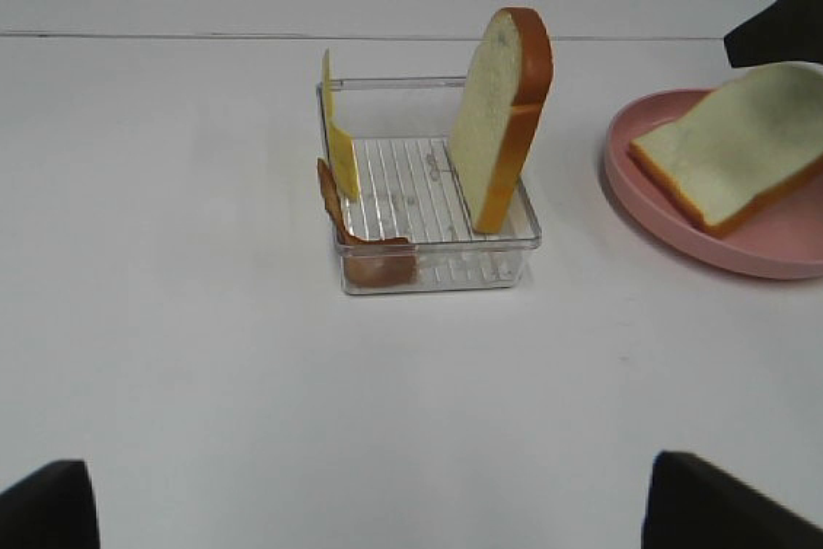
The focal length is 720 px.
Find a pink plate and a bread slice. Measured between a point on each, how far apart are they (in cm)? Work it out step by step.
Pink plate: at (788, 241), depth: about 53.4 cm
Bread slice: at (762, 131), depth: about 53.1 cm
Gap in the image plane: about 8.2 cm
Depth gap = 53.4 - 53.1 = 0.3 cm
Total distance = sqrt(gap in the image plane^2 + depth gap^2) = sqrt(8.2^2 + 0.3^2) = 8.2 cm
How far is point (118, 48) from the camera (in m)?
0.660
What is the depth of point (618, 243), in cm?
53.2
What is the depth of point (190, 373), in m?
0.433
